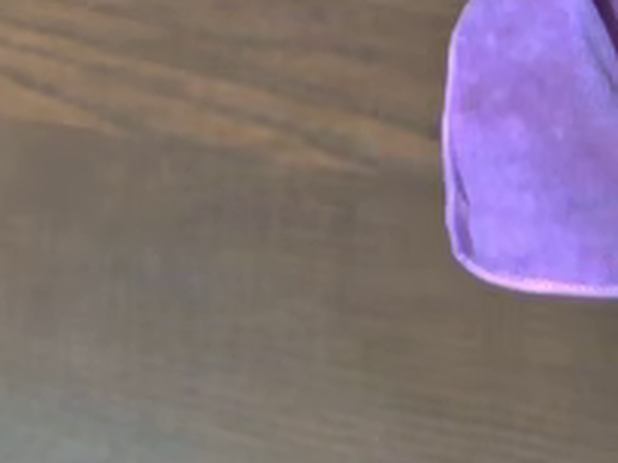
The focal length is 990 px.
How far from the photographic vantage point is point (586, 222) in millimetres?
372

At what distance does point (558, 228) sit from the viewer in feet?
1.231

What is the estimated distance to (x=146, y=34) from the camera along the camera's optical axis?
0.426 meters

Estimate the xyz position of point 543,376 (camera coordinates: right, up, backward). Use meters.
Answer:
(0.082, -0.051, -0.367)

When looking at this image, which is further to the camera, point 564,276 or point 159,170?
point 159,170

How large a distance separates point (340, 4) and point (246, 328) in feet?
0.483

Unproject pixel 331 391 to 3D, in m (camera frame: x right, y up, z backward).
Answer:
(0.007, -0.058, -0.369)

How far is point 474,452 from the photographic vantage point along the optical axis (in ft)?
1.179

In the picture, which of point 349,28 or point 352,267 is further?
point 349,28

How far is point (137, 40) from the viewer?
424 mm

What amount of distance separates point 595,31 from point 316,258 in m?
0.133

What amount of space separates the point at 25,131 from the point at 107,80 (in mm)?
42

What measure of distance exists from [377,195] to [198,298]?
3.18 inches

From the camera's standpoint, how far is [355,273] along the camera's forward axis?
15.10 inches

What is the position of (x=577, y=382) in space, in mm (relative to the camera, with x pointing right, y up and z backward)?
(93, -53, -366)

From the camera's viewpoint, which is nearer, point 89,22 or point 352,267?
point 352,267

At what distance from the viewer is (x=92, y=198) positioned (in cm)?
40.0

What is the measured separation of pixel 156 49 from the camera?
1.384 ft

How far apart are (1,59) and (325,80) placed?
0.479 ft

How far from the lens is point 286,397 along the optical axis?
0.369 m

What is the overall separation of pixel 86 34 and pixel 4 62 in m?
0.039
